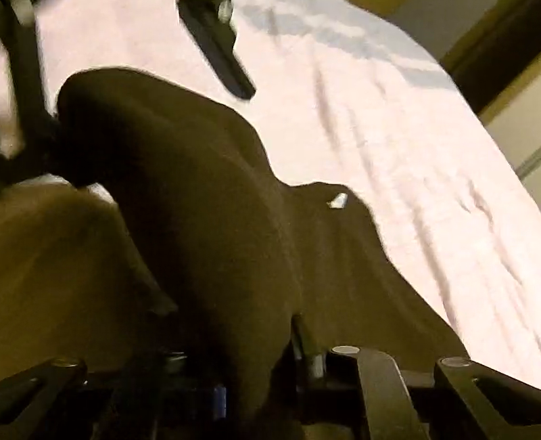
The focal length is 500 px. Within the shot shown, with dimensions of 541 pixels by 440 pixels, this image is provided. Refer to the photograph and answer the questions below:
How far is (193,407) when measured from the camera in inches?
3.44

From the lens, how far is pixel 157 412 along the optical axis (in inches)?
2.89

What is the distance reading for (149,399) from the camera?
3.03 inches

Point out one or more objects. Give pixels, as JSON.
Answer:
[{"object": "garment", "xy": [221, 212]}]

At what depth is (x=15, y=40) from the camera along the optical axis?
0.134 m
